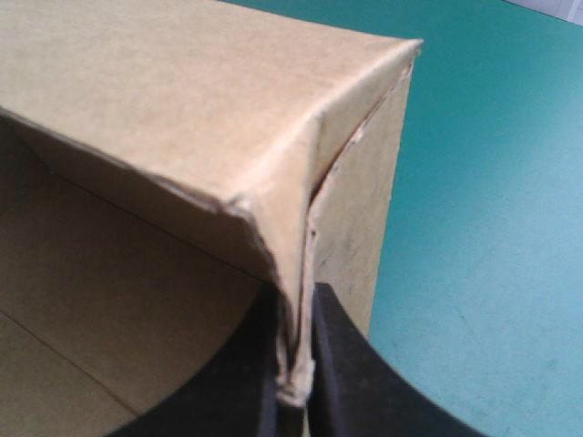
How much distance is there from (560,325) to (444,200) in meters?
0.11

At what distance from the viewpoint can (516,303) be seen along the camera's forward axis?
0.28 metres

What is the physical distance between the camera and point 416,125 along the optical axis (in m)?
0.38

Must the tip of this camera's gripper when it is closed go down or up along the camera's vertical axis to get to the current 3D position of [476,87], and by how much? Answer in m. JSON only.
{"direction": "up", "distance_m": 0.130}

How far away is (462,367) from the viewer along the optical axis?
0.25 meters

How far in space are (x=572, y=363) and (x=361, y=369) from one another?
0.23 meters

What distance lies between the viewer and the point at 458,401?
0.797 ft

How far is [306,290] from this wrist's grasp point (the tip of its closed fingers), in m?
0.02

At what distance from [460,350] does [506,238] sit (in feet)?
0.29

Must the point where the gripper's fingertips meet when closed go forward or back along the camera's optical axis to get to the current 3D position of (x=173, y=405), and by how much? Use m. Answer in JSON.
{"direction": "back", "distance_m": 0.056}

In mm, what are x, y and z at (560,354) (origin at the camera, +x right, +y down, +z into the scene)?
(151, 88, 254)

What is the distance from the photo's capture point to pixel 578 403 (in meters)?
0.24

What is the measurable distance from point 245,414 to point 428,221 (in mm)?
275

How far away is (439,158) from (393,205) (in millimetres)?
61

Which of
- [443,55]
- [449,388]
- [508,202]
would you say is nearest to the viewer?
[449,388]

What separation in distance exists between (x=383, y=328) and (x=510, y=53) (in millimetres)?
312

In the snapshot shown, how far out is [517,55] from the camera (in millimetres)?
432

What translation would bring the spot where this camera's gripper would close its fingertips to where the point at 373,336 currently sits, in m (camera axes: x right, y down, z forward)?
(0.048, 0.051, 0.146)

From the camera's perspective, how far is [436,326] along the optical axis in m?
0.27

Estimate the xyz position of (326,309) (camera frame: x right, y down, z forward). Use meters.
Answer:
(0.008, 0.025, 0.102)

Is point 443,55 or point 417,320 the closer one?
point 417,320

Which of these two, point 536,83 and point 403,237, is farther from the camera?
point 536,83

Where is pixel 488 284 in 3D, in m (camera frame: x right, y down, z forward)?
(0.124, 0.055, 0.284)

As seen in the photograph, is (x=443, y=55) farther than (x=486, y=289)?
Yes

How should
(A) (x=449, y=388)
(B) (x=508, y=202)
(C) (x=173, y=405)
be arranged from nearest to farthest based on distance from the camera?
(C) (x=173, y=405), (A) (x=449, y=388), (B) (x=508, y=202)

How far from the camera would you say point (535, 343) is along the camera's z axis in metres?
0.26

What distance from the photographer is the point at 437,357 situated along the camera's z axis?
0.847 feet
